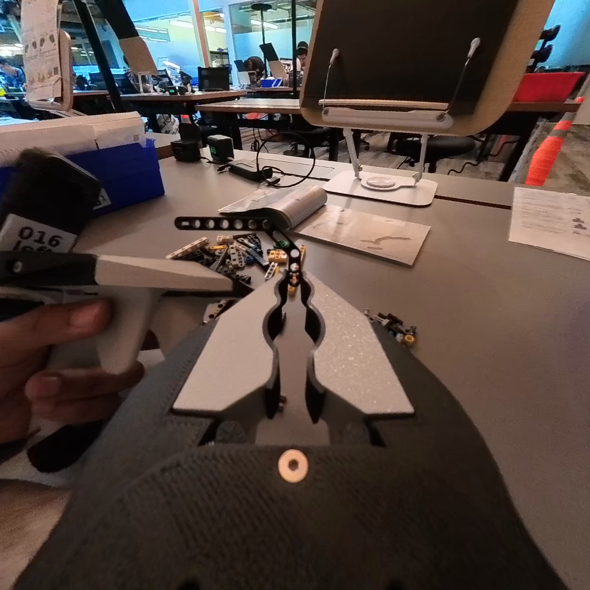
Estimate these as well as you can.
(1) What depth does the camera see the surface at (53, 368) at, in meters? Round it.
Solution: 0.15 meters.
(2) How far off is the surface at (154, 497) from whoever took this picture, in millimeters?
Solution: 45 millimeters.
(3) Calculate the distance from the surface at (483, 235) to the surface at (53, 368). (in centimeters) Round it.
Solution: 51 centimeters.
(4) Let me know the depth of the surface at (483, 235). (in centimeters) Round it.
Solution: 38 centimeters.
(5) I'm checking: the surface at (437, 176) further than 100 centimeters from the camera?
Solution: No.
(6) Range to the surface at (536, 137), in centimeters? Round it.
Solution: 151 centimeters.
